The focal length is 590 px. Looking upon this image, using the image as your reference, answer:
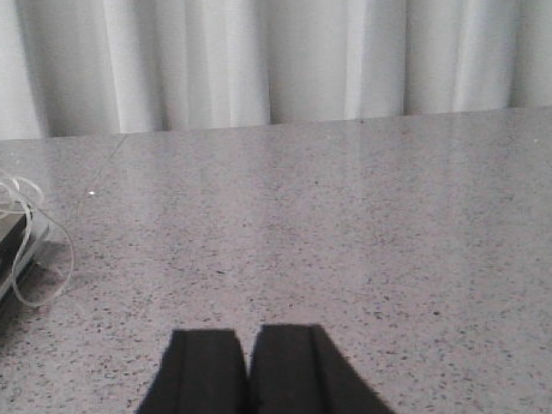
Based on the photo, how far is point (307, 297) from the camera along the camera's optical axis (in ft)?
1.088

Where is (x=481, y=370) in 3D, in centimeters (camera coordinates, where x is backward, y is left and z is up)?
(-27.1, -9.1, -7.2)

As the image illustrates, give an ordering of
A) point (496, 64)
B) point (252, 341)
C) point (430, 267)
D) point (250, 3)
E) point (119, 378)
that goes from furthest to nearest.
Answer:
1. point (496, 64)
2. point (250, 3)
3. point (430, 267)
4. point (252, 341)
5. point (119, 378)

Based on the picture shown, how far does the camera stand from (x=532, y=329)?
0.298 meters

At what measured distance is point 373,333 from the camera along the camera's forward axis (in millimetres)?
298

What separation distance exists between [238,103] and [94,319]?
1.391 feet

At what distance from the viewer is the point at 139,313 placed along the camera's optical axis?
32.0 cm

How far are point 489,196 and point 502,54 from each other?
11.83 inches

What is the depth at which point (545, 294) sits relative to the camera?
1.079 feet

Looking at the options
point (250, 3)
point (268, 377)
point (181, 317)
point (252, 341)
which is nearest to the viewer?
point (268, 377)

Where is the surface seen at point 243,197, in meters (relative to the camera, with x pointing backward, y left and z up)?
(-0.480, 0.027, 0.008)

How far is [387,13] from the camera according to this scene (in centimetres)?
67.0

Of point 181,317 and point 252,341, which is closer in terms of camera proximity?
point 252,341

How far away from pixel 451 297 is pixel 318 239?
101mm

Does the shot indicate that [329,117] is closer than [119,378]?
No

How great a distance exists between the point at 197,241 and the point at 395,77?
393 millimetres

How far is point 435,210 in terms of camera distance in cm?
43.9

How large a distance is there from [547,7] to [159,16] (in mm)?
436

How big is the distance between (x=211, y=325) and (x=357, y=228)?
0.149 metres

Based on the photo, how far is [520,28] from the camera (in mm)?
702

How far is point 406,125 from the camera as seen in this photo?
26.10 inches

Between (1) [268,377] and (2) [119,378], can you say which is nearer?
(1) [268,377]

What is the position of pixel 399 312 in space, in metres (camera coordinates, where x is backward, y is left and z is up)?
(-0.315, -0.064, -0.055)
